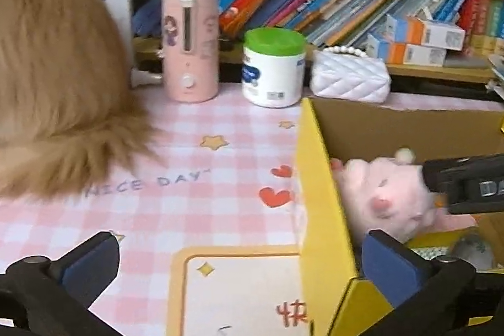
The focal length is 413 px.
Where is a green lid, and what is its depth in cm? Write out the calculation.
Position in the image: (275, 42)
Opposite edges: (244, 39), (305, 43)
Apparent size = sqrt((305 - 244)^2 + (43 - 39)^2) = 61 px
Real size: about 8.8 cm
Distance from the camera = focal length * real size / apparent size = 413 * 8.8 / 61 = 59.6 cm
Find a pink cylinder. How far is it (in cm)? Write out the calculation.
Position in the image: (189, 43)
Opposite edges: (162, 44), (218, 44)
Apparent size = 218 - 162 = 56 px
Real size: about 8.2 cm
Distance from the camera = focal length * real size / apparent size = 413 * 8.2 / 56 = 60.5 cm
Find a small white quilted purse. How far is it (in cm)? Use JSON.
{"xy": [349, 79], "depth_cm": 61.7}
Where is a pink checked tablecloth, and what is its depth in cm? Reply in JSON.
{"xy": [31, 225], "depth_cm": 37.8}
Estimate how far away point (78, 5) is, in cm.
45.5
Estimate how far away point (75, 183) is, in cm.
43.3
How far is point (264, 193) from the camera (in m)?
0.45
